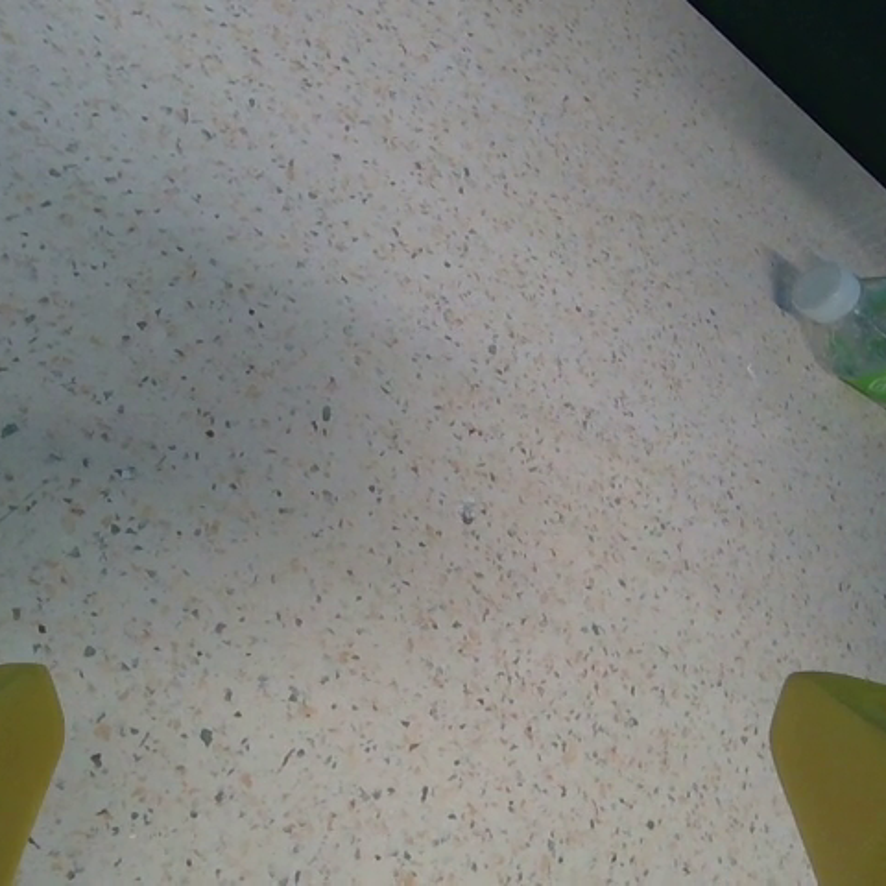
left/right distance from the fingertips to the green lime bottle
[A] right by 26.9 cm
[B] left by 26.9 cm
[A]
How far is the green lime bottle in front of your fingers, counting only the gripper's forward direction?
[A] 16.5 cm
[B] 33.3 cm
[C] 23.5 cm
[B]
